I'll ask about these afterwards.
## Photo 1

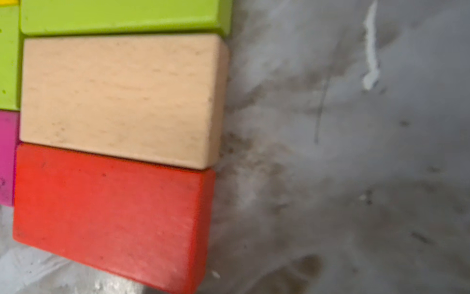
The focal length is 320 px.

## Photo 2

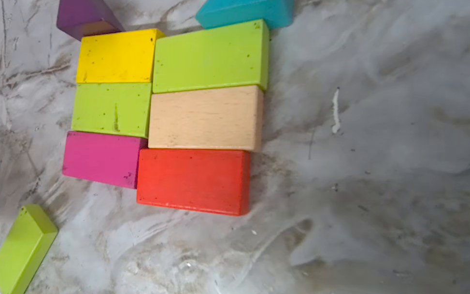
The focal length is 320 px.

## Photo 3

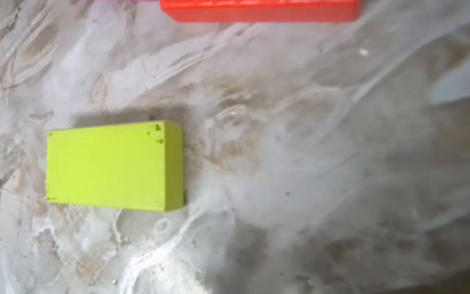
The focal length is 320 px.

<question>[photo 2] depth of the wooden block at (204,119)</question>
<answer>The depth is 0.170m.</answer>
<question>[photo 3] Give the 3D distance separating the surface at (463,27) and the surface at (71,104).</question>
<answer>approx 0.137m</answer>
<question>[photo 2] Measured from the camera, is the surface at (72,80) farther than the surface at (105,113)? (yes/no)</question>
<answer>yes</answer>
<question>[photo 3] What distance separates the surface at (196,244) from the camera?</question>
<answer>Approximately 0.120m.</answer>
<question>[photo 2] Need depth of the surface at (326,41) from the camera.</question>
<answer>The surface at (326,41) sits about 0.172m away.</answer>
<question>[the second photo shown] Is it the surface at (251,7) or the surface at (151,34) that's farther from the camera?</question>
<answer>Farther: the surface at (151,34)</answer>
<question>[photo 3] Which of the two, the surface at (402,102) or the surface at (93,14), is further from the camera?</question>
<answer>The surface at (93,14) is the farther one.</answer>
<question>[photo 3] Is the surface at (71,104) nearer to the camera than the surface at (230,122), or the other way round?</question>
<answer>The surface at (230,122) sits closer.</answer>
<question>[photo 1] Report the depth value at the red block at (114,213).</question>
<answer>I'd say 0.080m.</answer>
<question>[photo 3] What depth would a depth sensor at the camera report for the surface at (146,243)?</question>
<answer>I'd estimate 0.126m.</answer>
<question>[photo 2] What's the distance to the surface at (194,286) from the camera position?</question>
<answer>0.175m from the camera.</answer>
